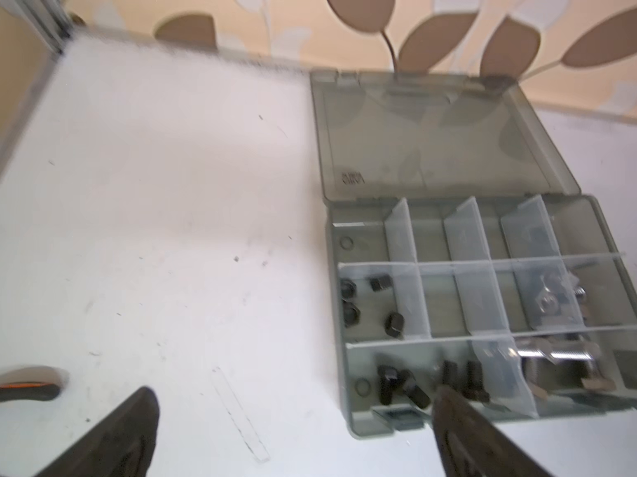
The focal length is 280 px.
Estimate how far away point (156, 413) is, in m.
0.094
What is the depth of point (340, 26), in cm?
37.2
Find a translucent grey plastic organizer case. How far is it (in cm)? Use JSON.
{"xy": [460, 211], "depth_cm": 30.3}
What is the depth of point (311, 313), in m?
0.295
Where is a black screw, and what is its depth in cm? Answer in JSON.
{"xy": [474, 392], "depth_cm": 26.1}
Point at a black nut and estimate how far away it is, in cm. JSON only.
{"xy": [394, 323], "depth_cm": 27.5}
